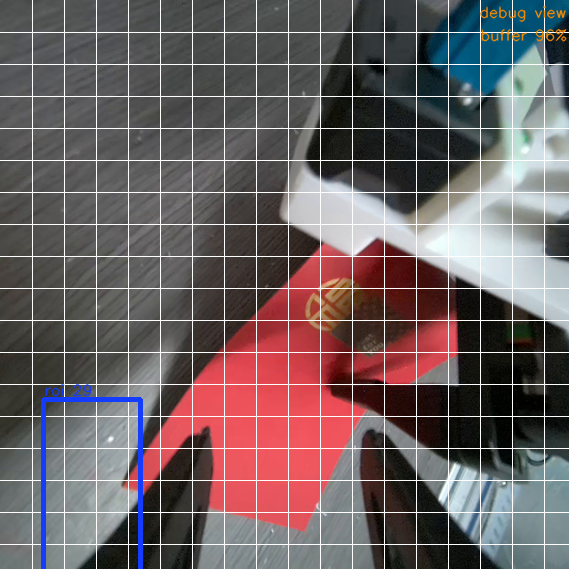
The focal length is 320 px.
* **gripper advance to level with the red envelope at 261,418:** 4.7 cm
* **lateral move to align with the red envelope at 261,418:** left by 0.9 cm
